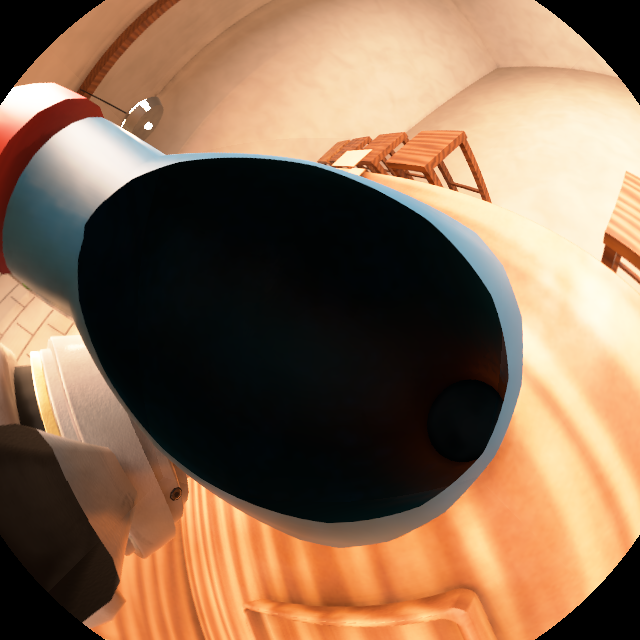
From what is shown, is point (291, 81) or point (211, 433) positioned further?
point (291, 81)

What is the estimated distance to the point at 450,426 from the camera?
117 mm

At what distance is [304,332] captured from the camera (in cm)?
6.7

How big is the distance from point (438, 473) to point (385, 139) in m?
2.065

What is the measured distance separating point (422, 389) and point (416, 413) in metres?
0.016

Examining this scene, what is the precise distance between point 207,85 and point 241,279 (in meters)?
3.809

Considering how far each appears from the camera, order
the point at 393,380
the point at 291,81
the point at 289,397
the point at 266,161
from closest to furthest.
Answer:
the point at 266,161 → the point at 289,397 → the point at 393,380 → the point at 291,81

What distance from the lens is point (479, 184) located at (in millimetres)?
1054

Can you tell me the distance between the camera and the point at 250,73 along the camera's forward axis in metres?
1.735

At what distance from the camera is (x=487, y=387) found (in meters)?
0.111

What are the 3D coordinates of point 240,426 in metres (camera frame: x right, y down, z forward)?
(-0.018, 0.024, 0.046)

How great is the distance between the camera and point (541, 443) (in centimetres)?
7.1

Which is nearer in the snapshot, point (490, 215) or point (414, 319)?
point (414, 319)

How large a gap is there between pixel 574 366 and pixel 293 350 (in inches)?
6.00

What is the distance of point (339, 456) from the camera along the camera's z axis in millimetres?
61

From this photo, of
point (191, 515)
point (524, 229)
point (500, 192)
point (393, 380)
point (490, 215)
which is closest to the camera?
point (393, 380)

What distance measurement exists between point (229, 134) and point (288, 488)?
3586 mm

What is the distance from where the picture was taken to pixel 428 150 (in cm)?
94.9

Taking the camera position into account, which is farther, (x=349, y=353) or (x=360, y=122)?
(x=360, y=122)

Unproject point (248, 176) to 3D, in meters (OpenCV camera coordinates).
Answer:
(-0.010, -0.019, 0.026)

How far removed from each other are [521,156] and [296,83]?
2908 mm

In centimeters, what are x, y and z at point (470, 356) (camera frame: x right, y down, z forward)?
(7.0, 1.7, 9.1)

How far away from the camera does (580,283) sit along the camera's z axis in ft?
0.262
